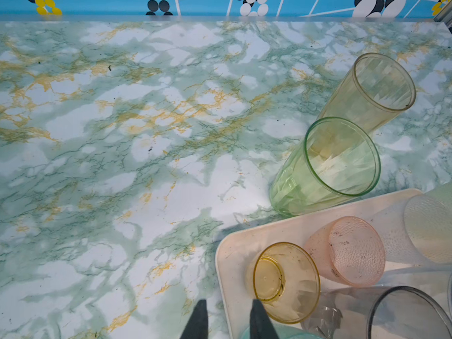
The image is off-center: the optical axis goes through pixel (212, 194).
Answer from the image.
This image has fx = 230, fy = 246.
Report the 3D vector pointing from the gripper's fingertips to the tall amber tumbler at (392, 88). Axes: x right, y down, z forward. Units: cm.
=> 21.6, -16.5, 20.4
